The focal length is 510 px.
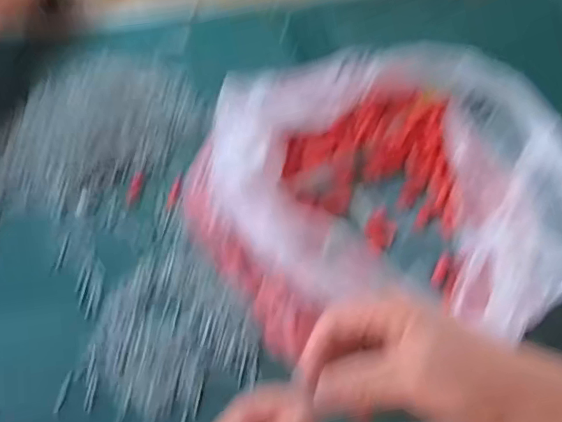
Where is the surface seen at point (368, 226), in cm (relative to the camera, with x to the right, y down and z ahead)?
(9.1, 1.6, 54.1)

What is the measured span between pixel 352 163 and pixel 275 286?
174mm

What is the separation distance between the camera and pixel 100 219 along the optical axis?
54.7 cm

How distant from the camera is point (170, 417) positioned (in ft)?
1.499

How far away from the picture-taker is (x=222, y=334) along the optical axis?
1.595ft

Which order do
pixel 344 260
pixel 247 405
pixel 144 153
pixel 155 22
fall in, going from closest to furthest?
pixel 247 405 → pixel 344 260 → pixel 144 153 → pixel 155 22

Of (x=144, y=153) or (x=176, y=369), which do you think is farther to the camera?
(x=144, y=153)

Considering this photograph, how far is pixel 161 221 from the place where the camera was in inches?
21.51

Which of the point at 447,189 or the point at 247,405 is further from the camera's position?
the point at 447,189

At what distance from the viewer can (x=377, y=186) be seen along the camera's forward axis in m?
0.563

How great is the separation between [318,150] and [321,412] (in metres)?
0.325

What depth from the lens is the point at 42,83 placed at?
63.4cm

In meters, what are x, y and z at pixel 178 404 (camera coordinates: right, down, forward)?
(-0.091, 0.171, 0.462)

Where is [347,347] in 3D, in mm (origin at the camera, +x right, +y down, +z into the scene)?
(40, 82, 314)

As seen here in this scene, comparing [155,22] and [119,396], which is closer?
[119,396]

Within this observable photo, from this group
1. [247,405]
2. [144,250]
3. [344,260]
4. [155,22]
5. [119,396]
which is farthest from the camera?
[155,22]

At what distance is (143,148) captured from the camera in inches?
23.14

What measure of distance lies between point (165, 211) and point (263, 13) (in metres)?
0.342

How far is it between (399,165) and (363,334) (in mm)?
297

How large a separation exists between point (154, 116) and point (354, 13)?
317 mm

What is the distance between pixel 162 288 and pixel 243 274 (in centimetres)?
8.4

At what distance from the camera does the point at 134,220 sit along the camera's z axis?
0.549 meters

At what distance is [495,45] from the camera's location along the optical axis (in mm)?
637
